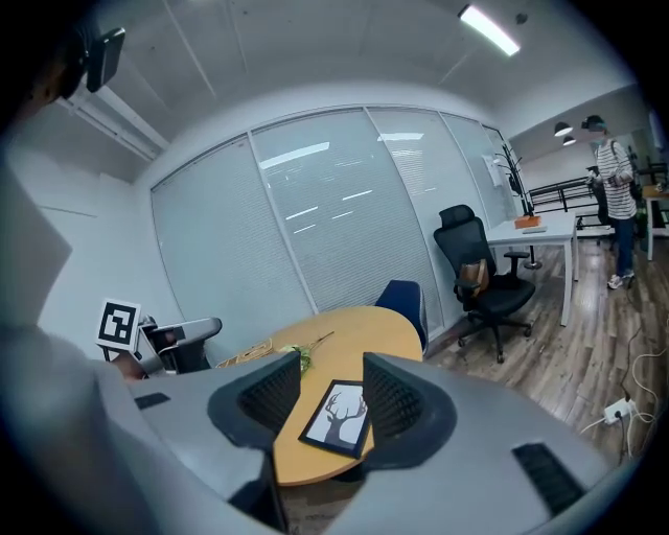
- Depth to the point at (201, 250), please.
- 97.7 centimetres
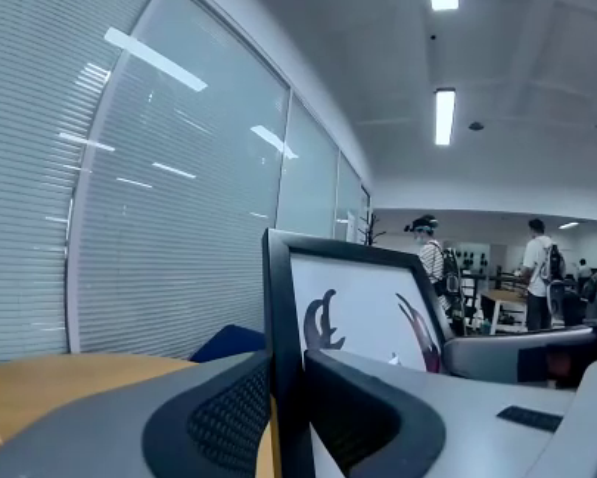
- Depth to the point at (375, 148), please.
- 403.6 centimetres
